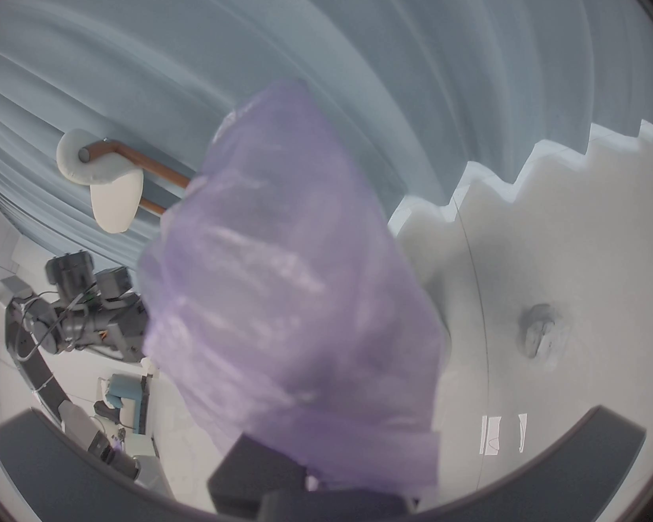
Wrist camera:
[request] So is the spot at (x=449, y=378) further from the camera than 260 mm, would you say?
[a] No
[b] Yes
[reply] [b] Yes
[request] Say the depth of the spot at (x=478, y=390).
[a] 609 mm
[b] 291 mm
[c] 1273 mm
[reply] [b] 291 mm
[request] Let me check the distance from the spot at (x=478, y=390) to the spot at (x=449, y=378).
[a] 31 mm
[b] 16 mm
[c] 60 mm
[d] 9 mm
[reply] [c] 60 mm
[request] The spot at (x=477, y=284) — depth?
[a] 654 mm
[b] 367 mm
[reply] [b] 367 mm
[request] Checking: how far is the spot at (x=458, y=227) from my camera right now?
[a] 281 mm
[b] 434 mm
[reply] [b] 434 mm
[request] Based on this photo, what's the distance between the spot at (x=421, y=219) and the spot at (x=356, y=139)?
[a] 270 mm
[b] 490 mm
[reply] [a] 270 mm
